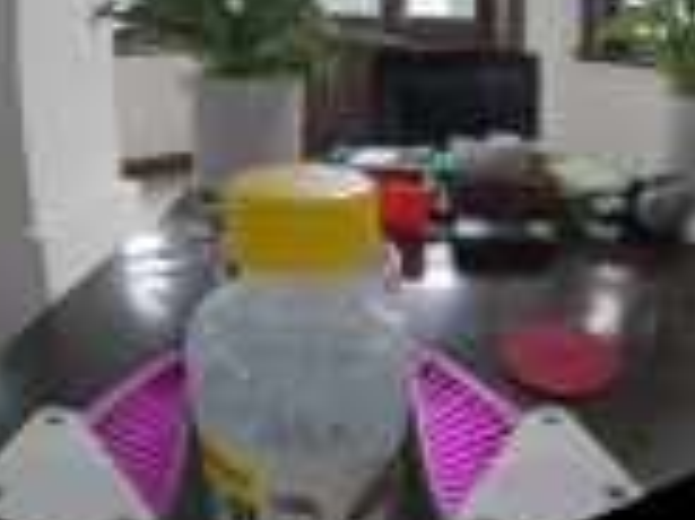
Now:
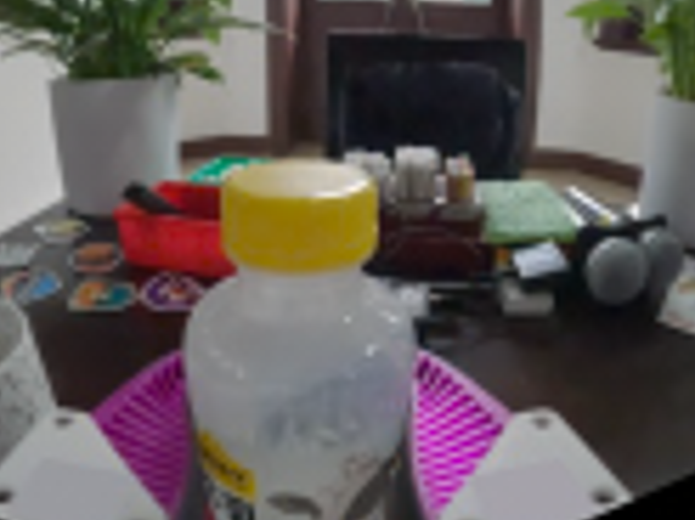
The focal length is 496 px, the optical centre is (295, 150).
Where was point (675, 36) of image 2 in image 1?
[675, 48]
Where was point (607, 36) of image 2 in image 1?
[587, 49]
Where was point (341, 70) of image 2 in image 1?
[387, 80]
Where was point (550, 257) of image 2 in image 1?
[615, 201]
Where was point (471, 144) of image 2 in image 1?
hidden
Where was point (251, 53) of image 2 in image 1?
hidden
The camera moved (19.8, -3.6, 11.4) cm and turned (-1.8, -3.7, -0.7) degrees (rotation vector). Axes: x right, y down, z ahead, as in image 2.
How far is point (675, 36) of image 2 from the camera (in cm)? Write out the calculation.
Match in image 1: (675, 48)
Lens distortion: too large to triangulate
Estimated depth ~ 41.2 cm
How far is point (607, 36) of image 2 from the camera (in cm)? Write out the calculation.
Match in image 1: (587, 49)
Lens distortion: too large to triangulate
Estimated depth ~ 265.5 cm
